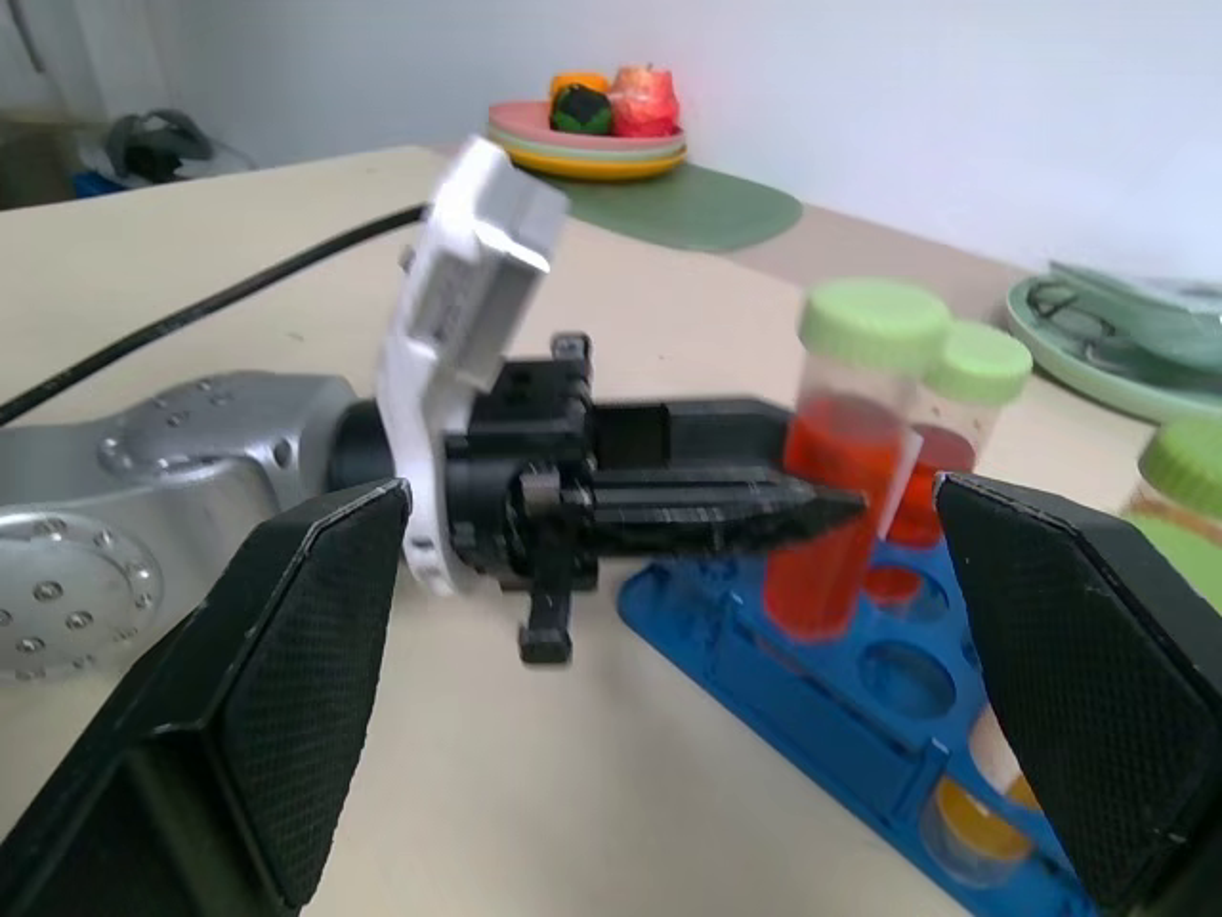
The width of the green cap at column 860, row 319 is 1.2 in.
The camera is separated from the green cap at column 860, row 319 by 6.6 in.
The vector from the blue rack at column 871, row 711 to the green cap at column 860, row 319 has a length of 4.2 in.
